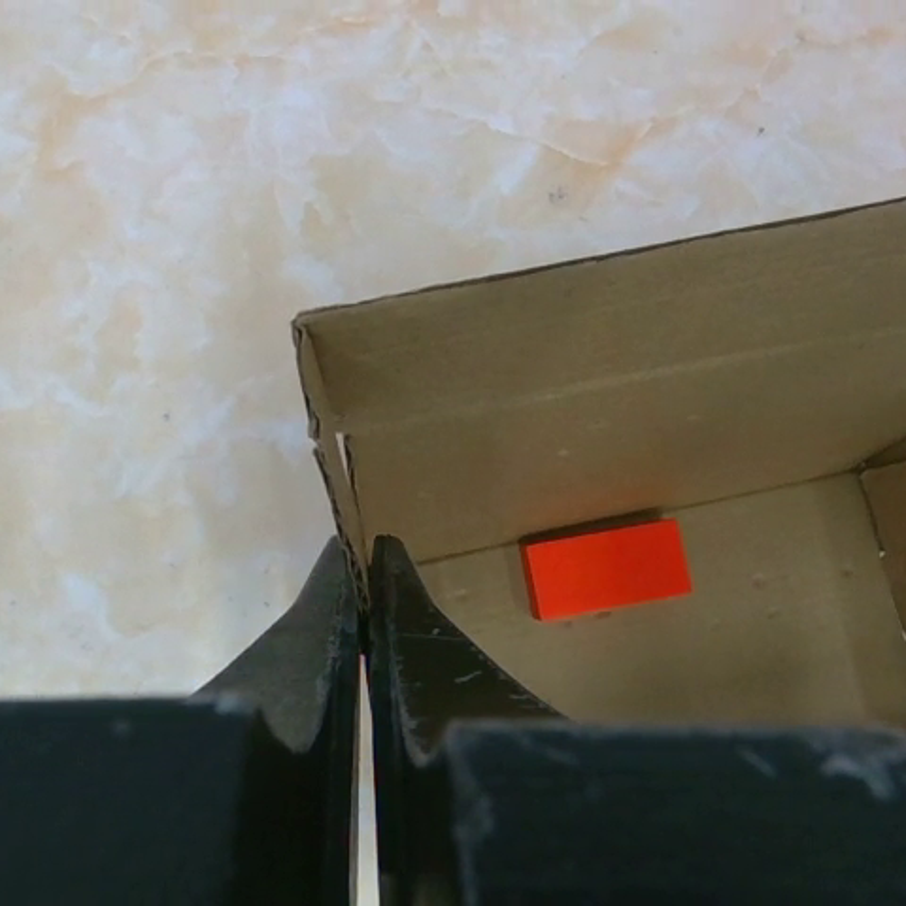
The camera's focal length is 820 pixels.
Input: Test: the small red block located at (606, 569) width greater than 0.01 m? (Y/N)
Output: Y
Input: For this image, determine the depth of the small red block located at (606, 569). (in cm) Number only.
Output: 26.0
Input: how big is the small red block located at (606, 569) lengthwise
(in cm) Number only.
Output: 5.2
